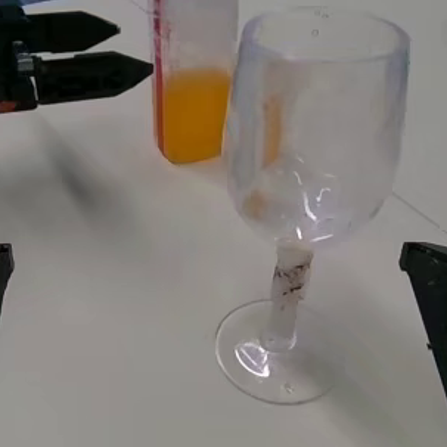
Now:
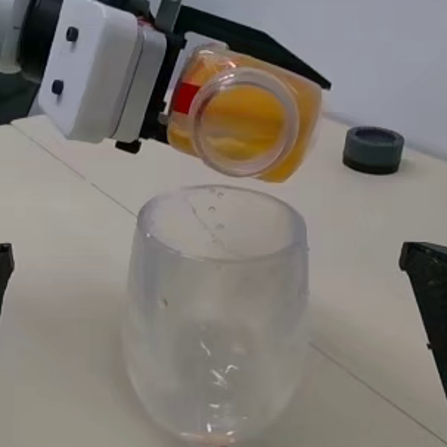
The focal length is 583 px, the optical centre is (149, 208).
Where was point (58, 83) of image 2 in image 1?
moved
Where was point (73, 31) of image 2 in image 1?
moved
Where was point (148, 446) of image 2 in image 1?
[237, 273]
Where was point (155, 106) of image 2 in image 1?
moved
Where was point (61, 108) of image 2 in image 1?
moved
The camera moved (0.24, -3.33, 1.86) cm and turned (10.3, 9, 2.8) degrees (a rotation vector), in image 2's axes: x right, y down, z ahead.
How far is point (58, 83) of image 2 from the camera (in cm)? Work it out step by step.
Same point in image 1: it moved, so can't triangulate
Depth by eye: about 22.7 cm
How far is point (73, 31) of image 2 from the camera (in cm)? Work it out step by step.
Same point in image 1: it moved, so can't triangulate
Depth by eye: about 22.1 cm
